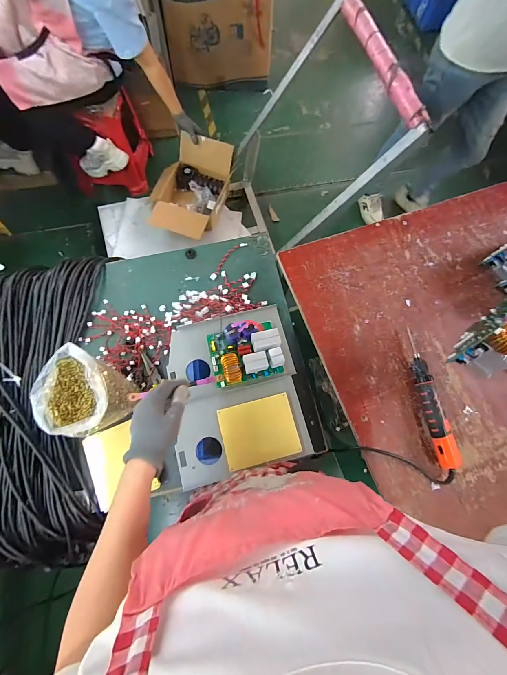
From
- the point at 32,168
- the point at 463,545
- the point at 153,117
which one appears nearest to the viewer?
the point at 463,545

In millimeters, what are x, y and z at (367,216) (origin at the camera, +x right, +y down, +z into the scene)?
(672, -713, 1776)

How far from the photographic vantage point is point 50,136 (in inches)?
58.08

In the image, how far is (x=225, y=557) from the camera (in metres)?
0.248

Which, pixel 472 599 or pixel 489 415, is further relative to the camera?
pixel 489 415

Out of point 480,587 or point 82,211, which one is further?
point 82,211

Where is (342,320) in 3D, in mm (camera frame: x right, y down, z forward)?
(217, -42, 730)

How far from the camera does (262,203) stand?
1729 millimetres

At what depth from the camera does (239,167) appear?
1.602m

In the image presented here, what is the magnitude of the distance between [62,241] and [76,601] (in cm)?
175.8

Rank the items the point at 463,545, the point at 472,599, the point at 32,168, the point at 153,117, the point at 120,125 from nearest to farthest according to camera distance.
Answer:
the point at 472,599
the point at 463,545
the point at 120,125
the point at 32,168
the point at 153,117

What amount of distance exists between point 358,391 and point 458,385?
0.238 meters

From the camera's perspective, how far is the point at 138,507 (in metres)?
0.386

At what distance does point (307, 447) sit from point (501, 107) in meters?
1.414

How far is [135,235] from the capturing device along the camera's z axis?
4.804 feet

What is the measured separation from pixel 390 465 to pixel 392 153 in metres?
0.894

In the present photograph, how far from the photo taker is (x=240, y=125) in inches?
76.51

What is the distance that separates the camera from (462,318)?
2.479 feet

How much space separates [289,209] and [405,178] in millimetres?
638

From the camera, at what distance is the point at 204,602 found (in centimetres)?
21.9

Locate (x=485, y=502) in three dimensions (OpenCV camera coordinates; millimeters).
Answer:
(488, 348, 633)

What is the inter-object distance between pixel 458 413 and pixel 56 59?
1.732 metres
